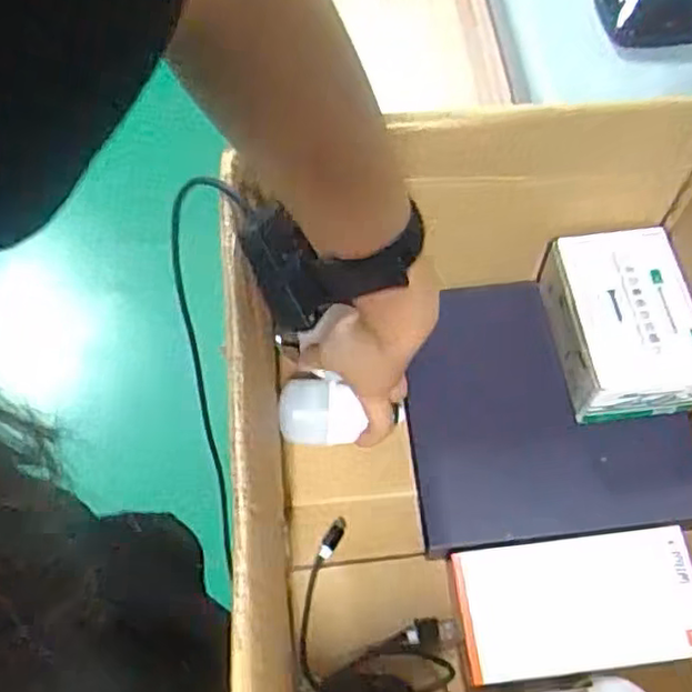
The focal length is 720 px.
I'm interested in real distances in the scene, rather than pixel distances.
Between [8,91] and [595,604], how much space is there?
45.4cm

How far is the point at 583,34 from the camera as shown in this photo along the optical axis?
4.145 feet

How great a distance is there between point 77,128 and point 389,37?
127.6 cm

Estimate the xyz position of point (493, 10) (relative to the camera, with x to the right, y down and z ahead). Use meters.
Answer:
(0.278, -0.632, 1.341)

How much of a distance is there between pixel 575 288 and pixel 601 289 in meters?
0.019

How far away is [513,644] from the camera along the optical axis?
468 millimetres

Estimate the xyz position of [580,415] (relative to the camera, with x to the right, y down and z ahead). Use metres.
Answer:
(0.168, 0.050, 0.519)

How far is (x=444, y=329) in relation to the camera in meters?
0.565

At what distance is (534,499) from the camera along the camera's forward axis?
1.672ft

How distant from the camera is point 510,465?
0.523 metres

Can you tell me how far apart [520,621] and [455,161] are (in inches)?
11.86

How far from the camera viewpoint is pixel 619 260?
51.5cm

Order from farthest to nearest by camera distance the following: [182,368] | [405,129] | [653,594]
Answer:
[182,368] → [653,594] → [405,129]

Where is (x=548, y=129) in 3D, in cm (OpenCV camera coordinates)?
(12.4, -13.2, 43.6)

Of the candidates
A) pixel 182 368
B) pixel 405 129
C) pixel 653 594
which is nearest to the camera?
pixel 405 129

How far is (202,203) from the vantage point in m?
0.421

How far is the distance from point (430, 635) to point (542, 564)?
0.316 feet

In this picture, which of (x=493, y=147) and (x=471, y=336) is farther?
(x=471, y=336)

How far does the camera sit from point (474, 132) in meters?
0.435

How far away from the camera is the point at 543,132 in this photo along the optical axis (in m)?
0.439

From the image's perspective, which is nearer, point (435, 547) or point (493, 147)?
point (493, 147)

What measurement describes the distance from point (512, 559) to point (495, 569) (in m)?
0.013
